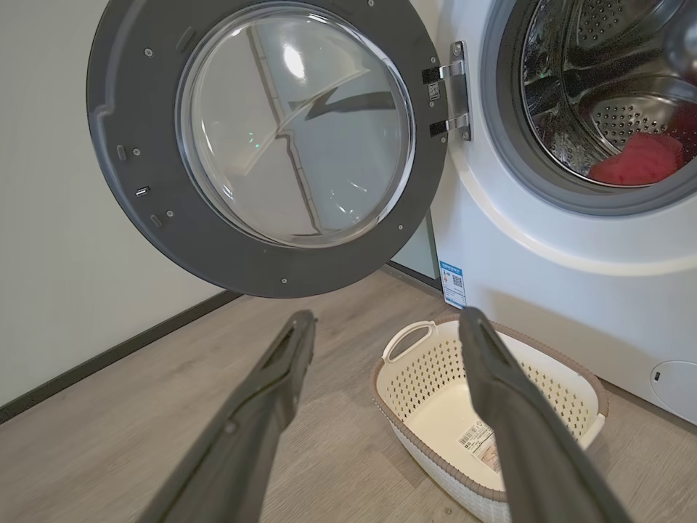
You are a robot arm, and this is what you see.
> Who is nearer to the camera, the red clothes at (637, 159) or the point at (125, 152)? Tell me briefly.
The point at (125, 152), I think.
> Give me the range from the camera to the point at (23, 345). In inches, please. Tell me briefly.
Depth: 39.5 inches.
> Does the point at (621, 176) appear closer to the camera than the point at (131, 38) in this picture?
Nope
> depth from camera for the point at (276, 254)
In inches, please. Tell me briefly.
20.9 inches from the camera.
> At what distance from the camera does the point at (691, 396) appear in inches? Tell me briefly.
Roughly 17.1 inches from the viewpoint.
> What's the distance from my viewpoint to the point at (663, 418) in inches? Answer in a sentence.
That's 19.5 inches.
> I'd like to know the distance between the point at (23, 345) and the point at (691, 396). In inches, please. Tell me briefly.
Estimated: 58.0 inches.
> Give an estimate of the distance between the point at (131, 38) and the point at (125, 152). In inches, please. Tell me briefly.
Straight line: 4.6 inches.
